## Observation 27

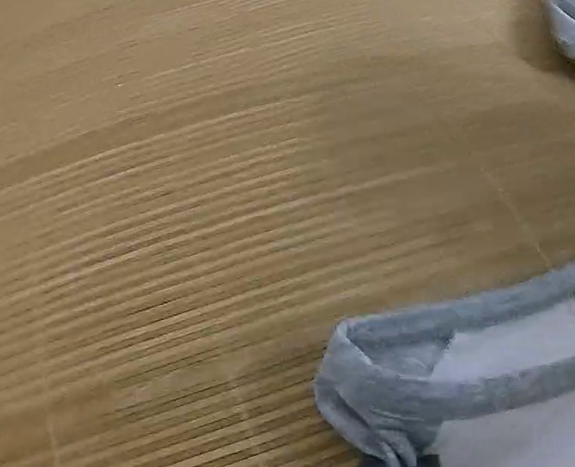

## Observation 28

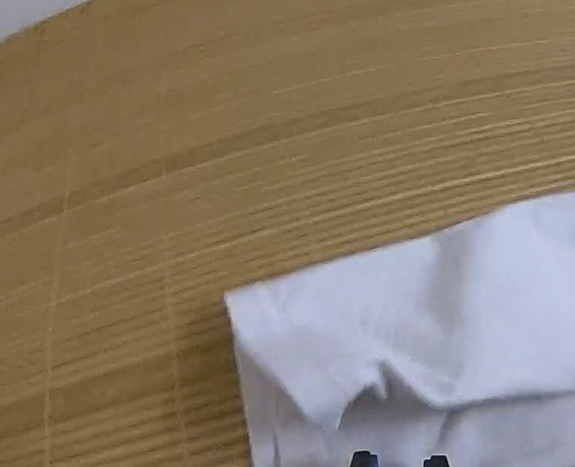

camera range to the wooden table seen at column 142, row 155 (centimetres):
33.7
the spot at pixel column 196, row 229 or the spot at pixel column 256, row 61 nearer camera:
spot at pixel column 196, row 229
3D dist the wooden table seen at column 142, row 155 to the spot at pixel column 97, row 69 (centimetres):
14.7
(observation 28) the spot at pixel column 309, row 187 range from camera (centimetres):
28.1
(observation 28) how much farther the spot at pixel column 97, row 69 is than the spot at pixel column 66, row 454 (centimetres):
21.7
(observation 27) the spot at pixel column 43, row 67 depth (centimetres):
25.2
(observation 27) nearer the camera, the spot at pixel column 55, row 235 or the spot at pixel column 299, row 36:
spot at pixel column 55, row 235
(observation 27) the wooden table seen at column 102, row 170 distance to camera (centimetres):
21.0
